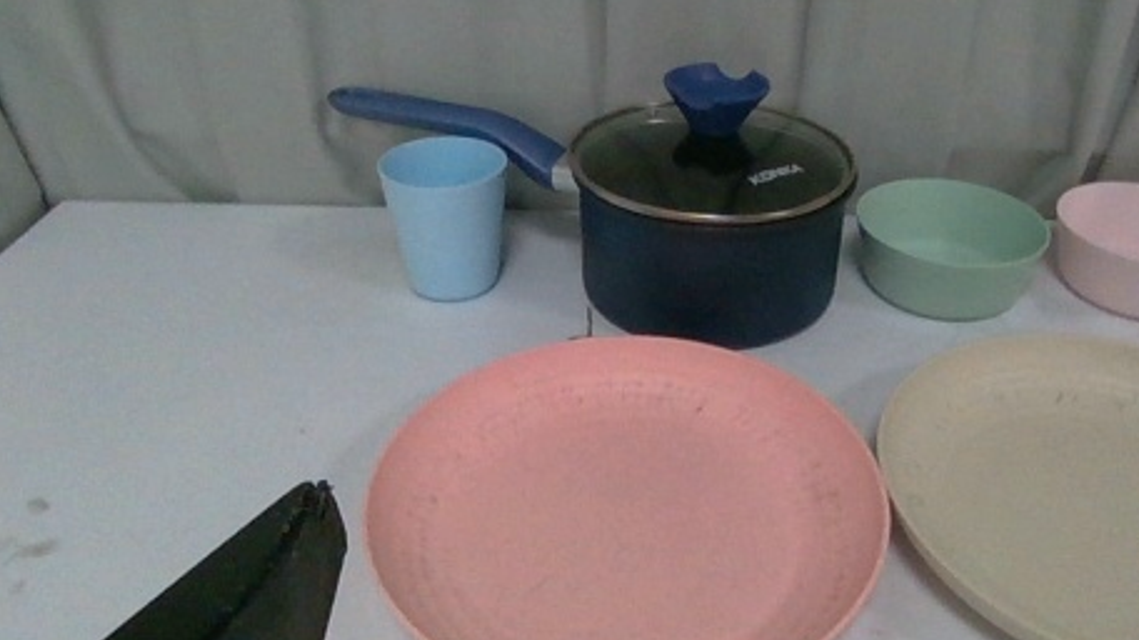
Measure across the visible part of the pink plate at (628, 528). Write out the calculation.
Real span ≈ 22.0 cm
Edges: (365, 527), (887, 527)
Span in the image = 887 - 365 = 522 px
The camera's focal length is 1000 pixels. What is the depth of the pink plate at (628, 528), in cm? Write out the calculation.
Distance from the camera = focal length × real span / span in the image = 1000 × 22.0 / 522 = 42.1 cm
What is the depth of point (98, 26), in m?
0.637
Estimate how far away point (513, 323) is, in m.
0.603
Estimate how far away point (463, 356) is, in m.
0.575
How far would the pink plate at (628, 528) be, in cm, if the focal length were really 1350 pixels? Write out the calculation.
Distance from the camera = focal length × real span / span in the image = 1350 × 22.0 / 522 = 56.9 cm
